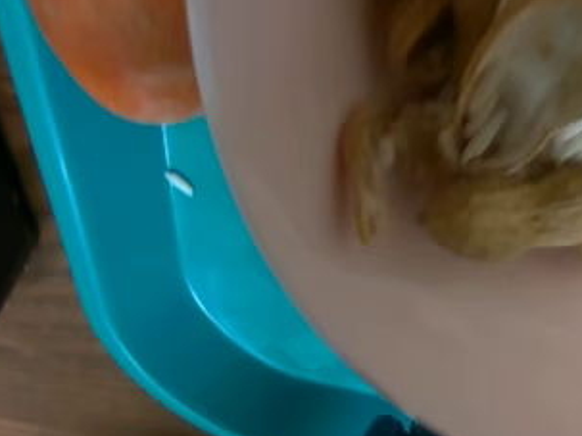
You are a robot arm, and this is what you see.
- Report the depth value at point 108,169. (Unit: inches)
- 4.6 in
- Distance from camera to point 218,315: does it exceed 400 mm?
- no
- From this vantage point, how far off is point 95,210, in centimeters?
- 12.1 cm
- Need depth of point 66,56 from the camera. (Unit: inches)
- 3.4 in
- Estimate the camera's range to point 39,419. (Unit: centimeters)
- 21.5 cm
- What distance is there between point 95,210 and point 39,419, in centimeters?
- 12.3 cm
